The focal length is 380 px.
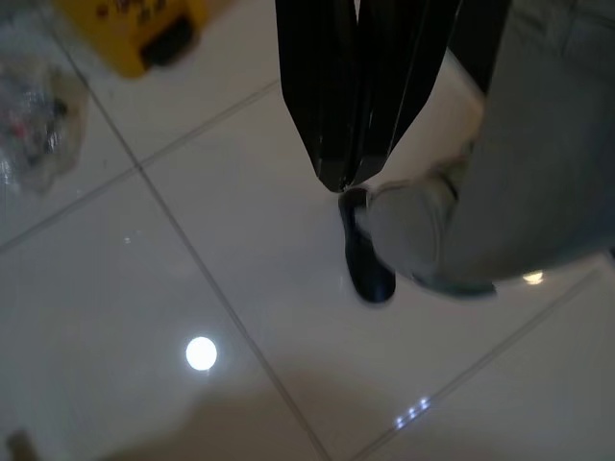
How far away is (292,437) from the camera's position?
0.58 meters

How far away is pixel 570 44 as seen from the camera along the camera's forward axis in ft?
0.50

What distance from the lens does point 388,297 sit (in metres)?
0.61

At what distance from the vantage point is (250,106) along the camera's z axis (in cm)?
66.6

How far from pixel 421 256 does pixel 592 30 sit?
0.526 feet

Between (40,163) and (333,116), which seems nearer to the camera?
(333,116)

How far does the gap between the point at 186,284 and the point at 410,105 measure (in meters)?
0.59

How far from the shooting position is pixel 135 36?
594 millimetres

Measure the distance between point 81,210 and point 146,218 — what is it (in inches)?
4.18

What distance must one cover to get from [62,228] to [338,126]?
0.67 meters

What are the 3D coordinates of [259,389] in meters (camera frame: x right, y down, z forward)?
(-0.075, 0.239, 0.594)

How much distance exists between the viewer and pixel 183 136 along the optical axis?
0.66m

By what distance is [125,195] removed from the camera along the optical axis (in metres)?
0.63

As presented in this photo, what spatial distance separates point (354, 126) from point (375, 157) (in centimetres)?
1.0

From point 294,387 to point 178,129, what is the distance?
47.3cm

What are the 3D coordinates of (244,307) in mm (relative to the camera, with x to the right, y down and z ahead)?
(-102, 114, 613)

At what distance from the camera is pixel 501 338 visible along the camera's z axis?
0.63m

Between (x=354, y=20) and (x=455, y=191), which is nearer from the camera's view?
(x=354, y=20)

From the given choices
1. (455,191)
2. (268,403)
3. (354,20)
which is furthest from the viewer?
(268,403)

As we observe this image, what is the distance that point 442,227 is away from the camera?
9.68 inches

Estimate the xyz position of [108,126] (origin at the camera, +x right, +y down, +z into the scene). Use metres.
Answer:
(-0.344, -0.191, 0.650)

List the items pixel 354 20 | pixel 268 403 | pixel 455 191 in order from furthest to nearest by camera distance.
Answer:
pixel 268 403 > pixel 455 191 > pixel 354 20

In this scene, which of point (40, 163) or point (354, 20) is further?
point (40, 163)
